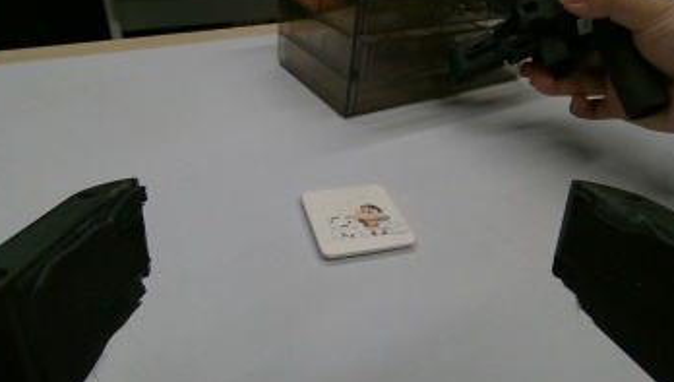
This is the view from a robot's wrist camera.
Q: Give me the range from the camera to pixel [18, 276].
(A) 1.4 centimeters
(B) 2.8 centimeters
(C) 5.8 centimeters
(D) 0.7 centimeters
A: (C)
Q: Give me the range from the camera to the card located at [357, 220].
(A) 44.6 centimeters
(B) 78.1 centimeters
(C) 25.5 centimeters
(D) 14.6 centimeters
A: (C)
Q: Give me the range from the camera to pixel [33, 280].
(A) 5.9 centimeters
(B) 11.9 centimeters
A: (A)
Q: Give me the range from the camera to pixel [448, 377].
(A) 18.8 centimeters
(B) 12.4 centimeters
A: (A)
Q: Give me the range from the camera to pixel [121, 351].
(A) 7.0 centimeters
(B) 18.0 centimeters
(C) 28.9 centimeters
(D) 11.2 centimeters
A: (B)
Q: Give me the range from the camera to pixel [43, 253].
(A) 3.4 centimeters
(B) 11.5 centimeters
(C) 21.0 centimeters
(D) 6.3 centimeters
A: (D)
